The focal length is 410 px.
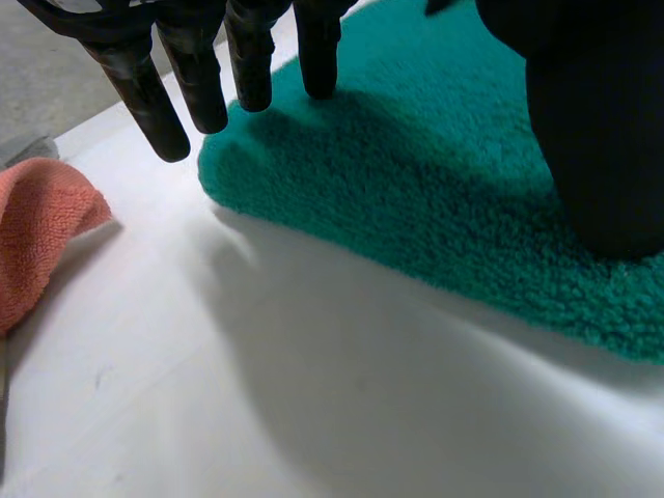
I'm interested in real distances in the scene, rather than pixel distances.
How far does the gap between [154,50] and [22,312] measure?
1.620 feet

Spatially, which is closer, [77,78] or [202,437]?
[202,437]

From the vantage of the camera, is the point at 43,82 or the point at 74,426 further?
the point at 43,82

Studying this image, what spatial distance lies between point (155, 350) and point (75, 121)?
52.5 cm

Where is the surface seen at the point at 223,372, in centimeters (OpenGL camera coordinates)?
(-3.9, -4.3, -14.6)

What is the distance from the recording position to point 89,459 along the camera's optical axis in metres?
0.137

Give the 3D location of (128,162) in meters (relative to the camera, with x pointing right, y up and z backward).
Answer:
(-0.164, 0.072, -0.325)

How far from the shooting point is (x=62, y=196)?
0.213 metres

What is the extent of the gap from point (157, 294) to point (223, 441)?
89 mm

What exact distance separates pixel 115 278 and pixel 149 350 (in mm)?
64

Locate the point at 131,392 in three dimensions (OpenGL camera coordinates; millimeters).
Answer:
(-76, -53, -153)

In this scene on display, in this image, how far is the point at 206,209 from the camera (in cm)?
22.9

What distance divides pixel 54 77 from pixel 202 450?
58.4 cm

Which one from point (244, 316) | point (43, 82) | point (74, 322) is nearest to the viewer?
point (244, 316)

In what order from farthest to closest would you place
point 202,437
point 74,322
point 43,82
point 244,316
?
point 43,82 > point 74,322 > point 244,316 > point 202,437

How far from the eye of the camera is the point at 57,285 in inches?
8.72

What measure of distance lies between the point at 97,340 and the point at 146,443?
66 millimetres

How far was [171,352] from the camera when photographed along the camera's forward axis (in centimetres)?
16.1

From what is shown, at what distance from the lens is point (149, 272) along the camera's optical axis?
20.5 cm

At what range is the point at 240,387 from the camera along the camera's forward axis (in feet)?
0.459

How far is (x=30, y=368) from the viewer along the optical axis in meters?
0.180

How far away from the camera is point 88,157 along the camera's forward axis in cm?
37.9

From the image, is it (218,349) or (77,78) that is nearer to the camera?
(218,349)
